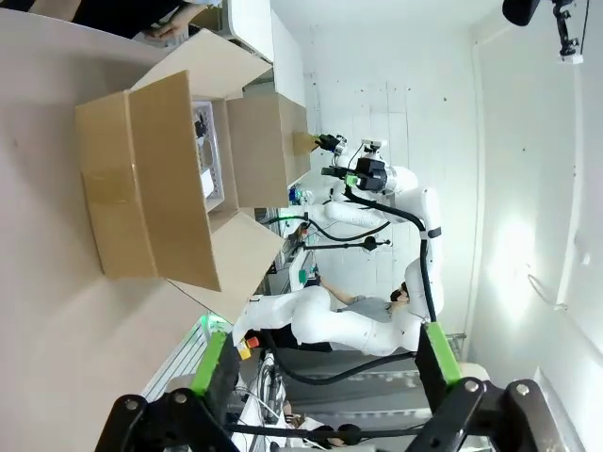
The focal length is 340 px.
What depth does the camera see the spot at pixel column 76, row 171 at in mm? 430 mm.
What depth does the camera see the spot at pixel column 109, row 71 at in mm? 470 mm.
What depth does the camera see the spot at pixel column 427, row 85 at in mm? 2808 mm.
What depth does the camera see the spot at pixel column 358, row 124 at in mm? 3020 mm.
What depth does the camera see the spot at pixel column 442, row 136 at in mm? 2896 mm.
